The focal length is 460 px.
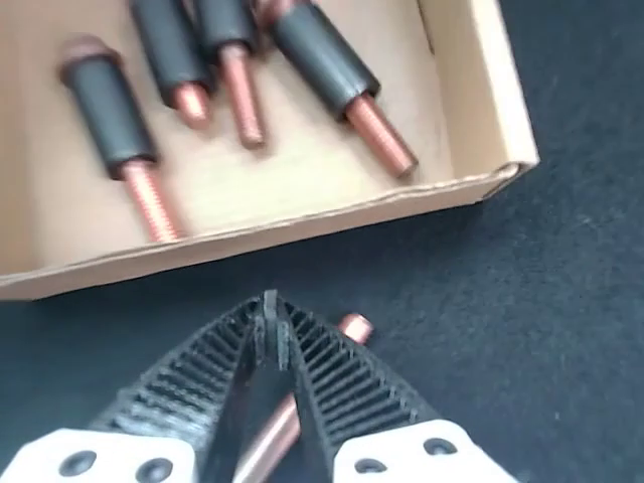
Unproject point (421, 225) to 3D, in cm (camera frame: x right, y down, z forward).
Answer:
(3.5, -0.3, 14.6)

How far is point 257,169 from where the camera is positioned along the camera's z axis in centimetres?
15.3

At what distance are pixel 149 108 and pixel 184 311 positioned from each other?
0.071 m

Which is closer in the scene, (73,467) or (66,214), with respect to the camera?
(73,467)

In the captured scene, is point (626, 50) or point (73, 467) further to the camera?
point (626, 50)

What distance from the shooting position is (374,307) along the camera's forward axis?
14.5cm

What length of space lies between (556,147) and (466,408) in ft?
0.276

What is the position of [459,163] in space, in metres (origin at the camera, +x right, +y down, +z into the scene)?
(0.045, -0.022, 0.140)

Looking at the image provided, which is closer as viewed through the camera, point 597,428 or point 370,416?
point 370,416

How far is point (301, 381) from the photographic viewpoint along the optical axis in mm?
97

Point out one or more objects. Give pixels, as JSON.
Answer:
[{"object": "bolt", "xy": [352, 328]}]

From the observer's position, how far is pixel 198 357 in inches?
3.84

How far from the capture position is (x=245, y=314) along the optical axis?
0.391 feet

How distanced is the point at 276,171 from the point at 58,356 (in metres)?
0.094

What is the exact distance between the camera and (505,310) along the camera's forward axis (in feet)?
0.455

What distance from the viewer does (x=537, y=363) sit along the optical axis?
0.136 m

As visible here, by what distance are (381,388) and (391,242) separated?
64mm

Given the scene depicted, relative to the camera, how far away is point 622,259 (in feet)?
0.449
